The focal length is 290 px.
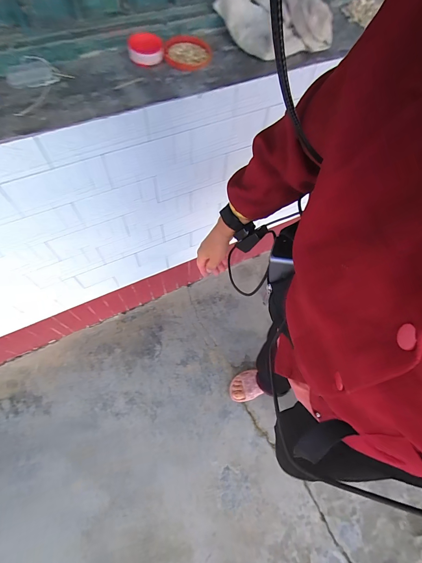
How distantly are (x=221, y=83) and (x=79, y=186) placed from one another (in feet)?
1.18

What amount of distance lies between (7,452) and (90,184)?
1.06 meters

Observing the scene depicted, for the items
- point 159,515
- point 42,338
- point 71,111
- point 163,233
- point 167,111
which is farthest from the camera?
point 42,338

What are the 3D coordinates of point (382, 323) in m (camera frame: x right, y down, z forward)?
(0.117, 0.028, 0.202)

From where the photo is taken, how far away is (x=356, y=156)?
0.20 metres

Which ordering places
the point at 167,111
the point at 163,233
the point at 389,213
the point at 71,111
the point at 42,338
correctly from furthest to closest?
the point at 42,338, the point at 163,233, the point at 167,111, the point at 71,111, the point at 389,213

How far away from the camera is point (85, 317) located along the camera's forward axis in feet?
3.88

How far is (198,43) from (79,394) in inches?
48.42

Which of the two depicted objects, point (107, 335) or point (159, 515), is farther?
point (107, 335)

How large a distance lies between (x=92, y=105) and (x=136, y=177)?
17.9 centimetres

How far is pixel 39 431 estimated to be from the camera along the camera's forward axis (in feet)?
3.65

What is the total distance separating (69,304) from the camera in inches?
39.27

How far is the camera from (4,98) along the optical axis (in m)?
0.49

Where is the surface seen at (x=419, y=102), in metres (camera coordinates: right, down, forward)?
(0.126, -0.109, 0.171)

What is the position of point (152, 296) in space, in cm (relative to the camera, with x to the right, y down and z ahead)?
(-26.4, 6.4, 130.4)

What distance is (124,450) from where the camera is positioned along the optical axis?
3.654 ft

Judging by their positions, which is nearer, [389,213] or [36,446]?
[389,213]

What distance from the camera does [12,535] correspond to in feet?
3.27

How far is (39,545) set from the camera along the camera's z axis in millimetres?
990

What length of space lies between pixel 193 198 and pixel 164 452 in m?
0.94

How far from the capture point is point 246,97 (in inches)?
23.86

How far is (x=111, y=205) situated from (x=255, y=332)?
2.813 ft

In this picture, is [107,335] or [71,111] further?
[107,335]
